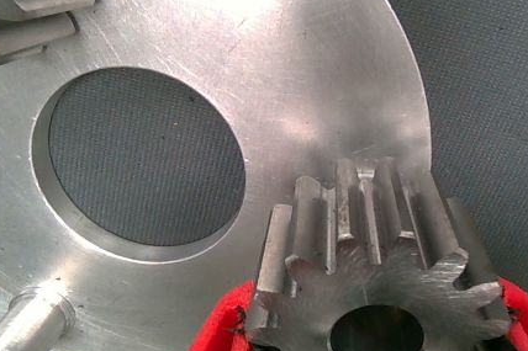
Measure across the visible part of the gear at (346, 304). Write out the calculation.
Actual size ≈ 3.4 cm
Edge pixels: (266, 345), (462, 247)
Size in the image = √((462 - 266)² + (345 - 247)²) = 219 px
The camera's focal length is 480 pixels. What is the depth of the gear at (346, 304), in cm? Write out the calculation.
Depth = focal length · actual size / size in the image = 480 · 3.4 / 219 = 7.5 cm
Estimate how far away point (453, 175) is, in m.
0.118
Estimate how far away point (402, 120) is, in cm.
10.4
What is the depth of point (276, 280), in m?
0.073
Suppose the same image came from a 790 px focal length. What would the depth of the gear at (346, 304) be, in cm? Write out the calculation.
Depth = focal length · actual size / size in the image = 790 · 3.4 / 219 = 12.3 cm
